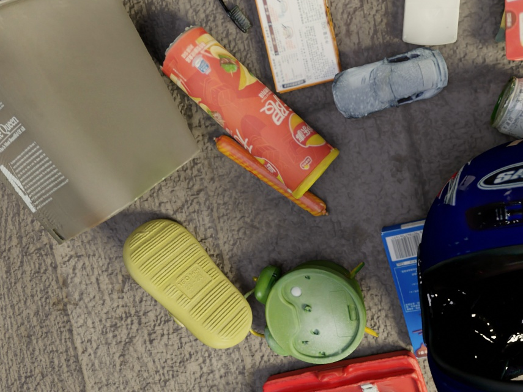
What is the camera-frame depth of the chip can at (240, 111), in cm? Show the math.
Edges: (174, 39), (319, 177)
True span across the view: about 22.4 cm
Apparent span = sqrt((319 - 174)^2 + (177 - 39)^2) = 200 px
Focal length: about 560 px
Depth = focal length * true span / apparent span = 560 * 22.4 / 200 = 62.7 cm
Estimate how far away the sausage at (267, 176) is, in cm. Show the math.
Edges: (214, 138), (327, 214)
True span across the view: about 16.1 cm
Apparent span = sqrt((327 - 214)^2 + (214 - 138)^2) = 136 px
Depth = focal length * true span / apparent span = 560 * 16.1 / 136 = 66.3 cm
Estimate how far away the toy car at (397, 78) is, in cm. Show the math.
Edges: (333, 99), (446, 66)
True span across the view: about 12.5 cm
Apparent span = sqrt((446 - 333)^2 + (99 - 66)^2) = 118 px
Depth = focal length * true span / apparent span = 560 * 12.5 / 118 = 59.3 cm
